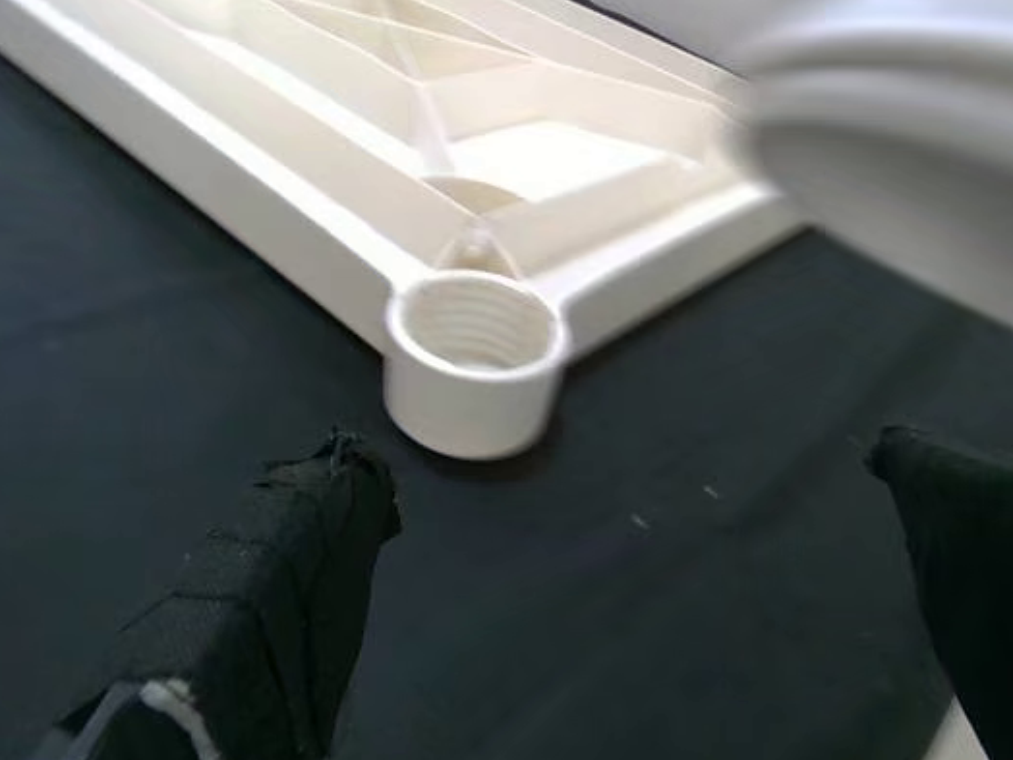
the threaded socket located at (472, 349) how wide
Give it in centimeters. My estimate is 5.0 cm.
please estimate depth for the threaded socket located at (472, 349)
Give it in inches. I'd estimate 9.5 in.
